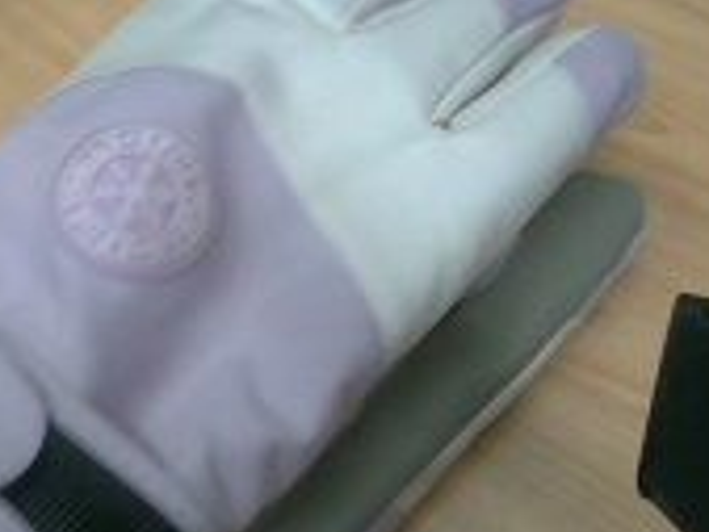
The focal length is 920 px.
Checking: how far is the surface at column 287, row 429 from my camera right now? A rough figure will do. Roughly 15 centimeters.
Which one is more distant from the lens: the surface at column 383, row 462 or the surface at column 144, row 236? The surface at column 383, row 462.
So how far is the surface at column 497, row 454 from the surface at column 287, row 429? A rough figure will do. Roughly 7 centimeters.
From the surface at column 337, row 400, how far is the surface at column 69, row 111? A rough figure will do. Roughly 7 centimeters.
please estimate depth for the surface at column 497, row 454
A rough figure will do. Roughly 21 centimeters.
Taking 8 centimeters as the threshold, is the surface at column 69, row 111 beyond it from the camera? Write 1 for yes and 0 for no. 1
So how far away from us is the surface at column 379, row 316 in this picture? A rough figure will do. Roughly 16 centimeters.
